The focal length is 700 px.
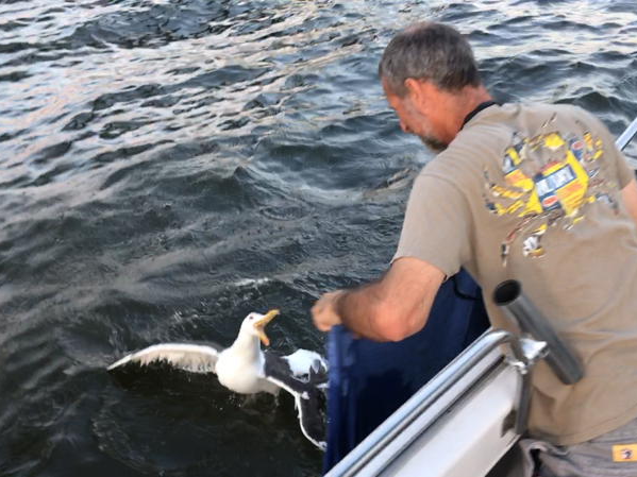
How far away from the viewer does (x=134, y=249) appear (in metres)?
5.83

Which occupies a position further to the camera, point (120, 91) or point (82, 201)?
point (120, 91)

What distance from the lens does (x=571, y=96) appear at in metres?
7.61

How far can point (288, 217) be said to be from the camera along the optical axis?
6.16 meters

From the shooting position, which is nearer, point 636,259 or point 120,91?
point 636,259

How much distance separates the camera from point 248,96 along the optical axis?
836 centimetres

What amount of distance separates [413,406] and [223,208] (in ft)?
14.7

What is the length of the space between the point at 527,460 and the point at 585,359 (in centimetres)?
44

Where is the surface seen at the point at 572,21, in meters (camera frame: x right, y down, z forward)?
(3.54, -3.02, 9.73)

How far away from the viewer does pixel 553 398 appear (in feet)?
6.91

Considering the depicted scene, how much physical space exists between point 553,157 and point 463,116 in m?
0.33

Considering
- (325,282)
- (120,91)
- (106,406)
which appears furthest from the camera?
(120,91)

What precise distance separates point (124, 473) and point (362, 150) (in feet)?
13.6

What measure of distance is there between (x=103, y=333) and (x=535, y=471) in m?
3.57

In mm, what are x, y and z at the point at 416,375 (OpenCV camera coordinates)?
(347, 487, 2478)

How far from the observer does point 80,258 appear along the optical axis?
5.73 m

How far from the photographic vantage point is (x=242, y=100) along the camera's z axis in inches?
325

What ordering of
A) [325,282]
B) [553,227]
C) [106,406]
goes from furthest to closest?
[325,282], [106,406], [553,227]

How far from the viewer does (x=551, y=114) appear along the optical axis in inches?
83.0

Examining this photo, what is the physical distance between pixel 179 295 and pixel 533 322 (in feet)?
12.6

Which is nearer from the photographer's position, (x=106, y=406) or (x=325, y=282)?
(x=106, y=406)

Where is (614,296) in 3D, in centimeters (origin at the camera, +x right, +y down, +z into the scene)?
(85, 17, 201)

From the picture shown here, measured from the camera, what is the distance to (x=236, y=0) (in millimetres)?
11657
